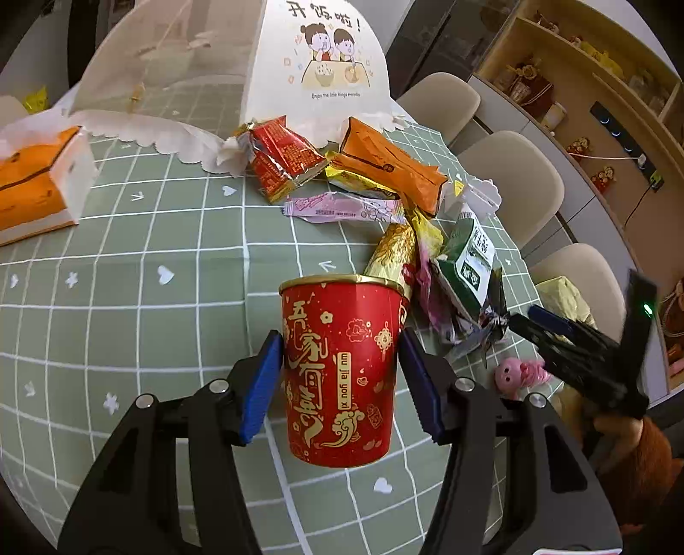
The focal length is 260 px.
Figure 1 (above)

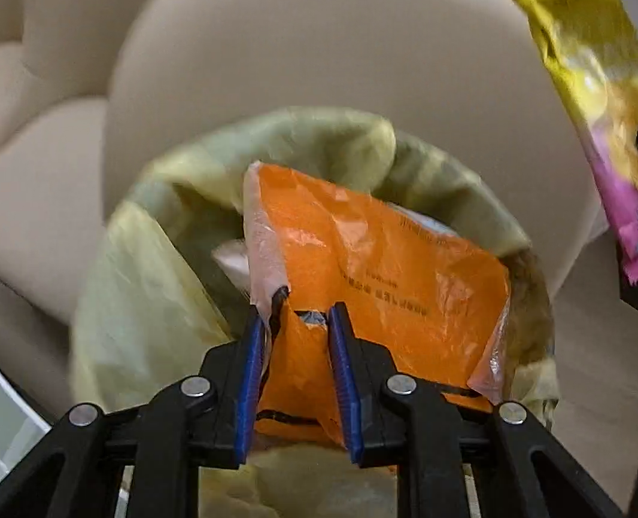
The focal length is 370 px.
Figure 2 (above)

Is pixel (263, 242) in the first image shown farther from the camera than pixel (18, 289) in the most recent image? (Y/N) N
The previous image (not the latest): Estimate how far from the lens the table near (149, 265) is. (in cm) 17 centimetres
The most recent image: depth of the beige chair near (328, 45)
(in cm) 17 centimetres
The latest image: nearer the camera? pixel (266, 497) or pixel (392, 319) pixel (266, 497)
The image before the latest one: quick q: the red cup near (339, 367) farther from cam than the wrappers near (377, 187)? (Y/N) N
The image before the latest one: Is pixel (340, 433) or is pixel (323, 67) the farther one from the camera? pixel (323, 67)
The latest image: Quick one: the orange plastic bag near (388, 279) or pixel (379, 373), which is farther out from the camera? the orange plastic bag near (388, 279)
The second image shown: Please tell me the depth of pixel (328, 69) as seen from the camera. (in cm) 17 centimetres
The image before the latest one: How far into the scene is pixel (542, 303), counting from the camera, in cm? 34 centimetres
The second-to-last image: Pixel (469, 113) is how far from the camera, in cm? 92 centimetres
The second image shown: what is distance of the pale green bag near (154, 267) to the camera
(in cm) 15 centimetres
